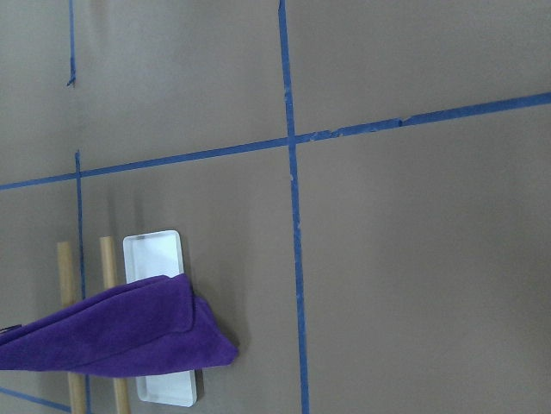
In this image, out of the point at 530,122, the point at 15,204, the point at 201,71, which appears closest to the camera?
the point at 530,122

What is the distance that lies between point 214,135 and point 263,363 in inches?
11.91

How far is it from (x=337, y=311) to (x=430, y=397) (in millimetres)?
125

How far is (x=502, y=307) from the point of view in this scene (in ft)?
1.233

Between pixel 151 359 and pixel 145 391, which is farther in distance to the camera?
pixel 145 391

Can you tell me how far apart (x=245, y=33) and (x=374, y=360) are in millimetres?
425

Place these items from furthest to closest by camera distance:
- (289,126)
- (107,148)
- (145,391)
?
(107,148), (145,391), (289,126)

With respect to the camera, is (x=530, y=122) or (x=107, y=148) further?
(x=107, y=148)

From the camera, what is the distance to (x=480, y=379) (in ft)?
1.263

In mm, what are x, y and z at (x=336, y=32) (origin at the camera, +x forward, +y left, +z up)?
(453, -68, 197)

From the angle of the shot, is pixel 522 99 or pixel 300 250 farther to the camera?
pixel 300 250

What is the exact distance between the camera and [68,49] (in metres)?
0.686

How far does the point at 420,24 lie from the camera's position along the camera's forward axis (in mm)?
409

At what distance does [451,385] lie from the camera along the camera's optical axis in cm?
39.7

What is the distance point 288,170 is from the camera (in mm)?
483

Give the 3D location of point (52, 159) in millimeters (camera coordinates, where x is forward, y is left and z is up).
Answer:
(709, 399, 83)

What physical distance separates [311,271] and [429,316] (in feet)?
0.446

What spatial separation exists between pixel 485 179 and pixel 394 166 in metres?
0.088

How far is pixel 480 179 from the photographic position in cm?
38.4

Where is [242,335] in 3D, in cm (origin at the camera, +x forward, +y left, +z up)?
(51.8, 4.4, -16.9)

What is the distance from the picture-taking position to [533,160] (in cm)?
36.3

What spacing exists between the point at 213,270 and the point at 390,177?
264 millimetres

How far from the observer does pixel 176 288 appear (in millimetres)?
535
